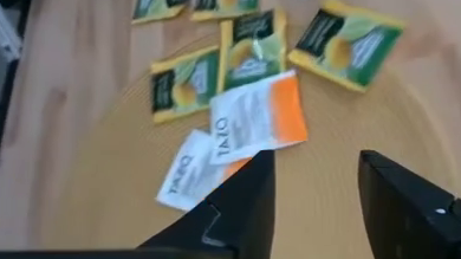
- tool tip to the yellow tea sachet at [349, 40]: 21.9 centimetres.
